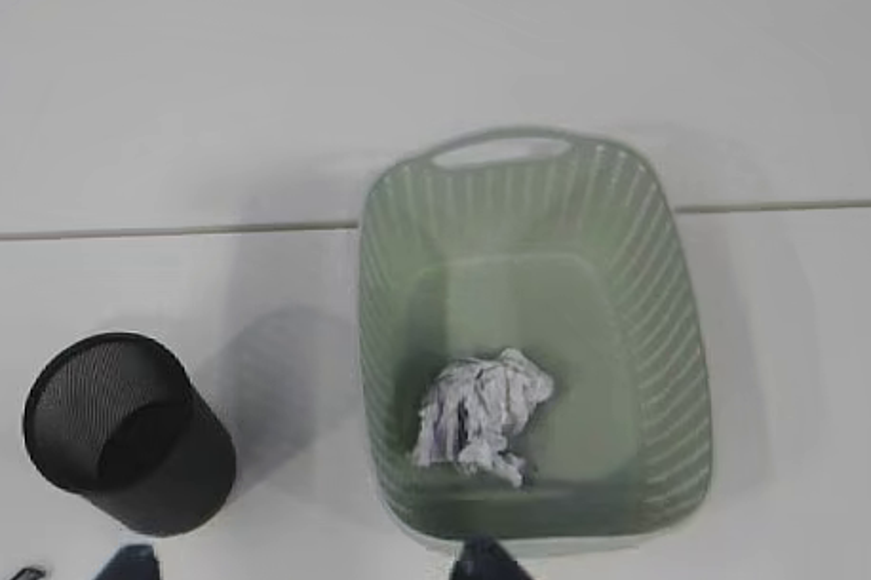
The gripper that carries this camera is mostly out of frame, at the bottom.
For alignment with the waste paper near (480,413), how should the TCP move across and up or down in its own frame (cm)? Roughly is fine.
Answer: It's 10 centimeters right and 14 centimeters down in the gripper's frame.
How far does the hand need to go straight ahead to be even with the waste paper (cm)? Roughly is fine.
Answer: 32 centimeters or so.
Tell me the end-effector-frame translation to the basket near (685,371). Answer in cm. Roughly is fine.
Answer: In the end effector's frame, the offset from the fingertips to the basket near (685,371) is 19 centimeters right, 11 centimeters down and 30 centimeters forward.
